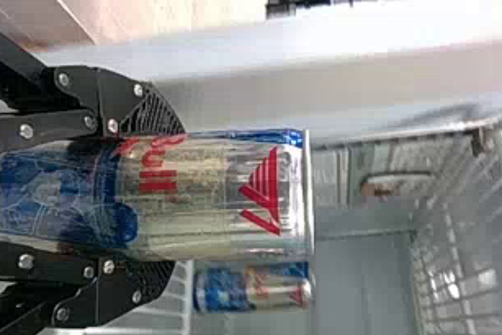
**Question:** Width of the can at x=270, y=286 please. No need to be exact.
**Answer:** around 5 cm

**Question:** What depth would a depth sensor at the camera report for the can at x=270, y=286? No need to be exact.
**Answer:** around 37 cm

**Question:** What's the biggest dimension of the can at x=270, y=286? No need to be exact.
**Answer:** around 13 cm

